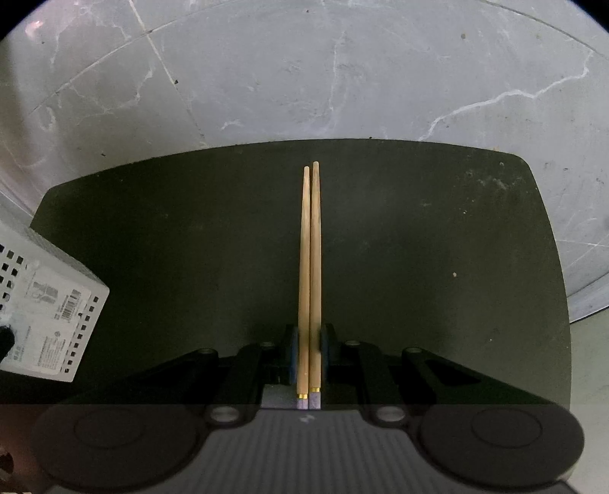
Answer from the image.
### Tell me which of the chopsticks at (310, 247) and the spot at (257, 146) is more distant from the lens.
the spot at (257, 146)

### Range to the spot at (402, 222)? A rough figure will do.
19 centimeters

### distance from camera to the spot at (372, 230)? A rough figure will do.
19 centimeters

### At what distance from the camera does the spot at (404, 208) appear? A rough figure will do.
20 centimeters

### From the camera, how far is the spot at (67, 328)? A rough figure will do.
16 centimeters

### How far are the spot at (404, 208) and the chopsticks at (310, 247) from each other? A rough figure will do.
8 centimeters

### How much distance separates the camera from the spot at (257, 65)? A rough figure will do.
17 centimeters

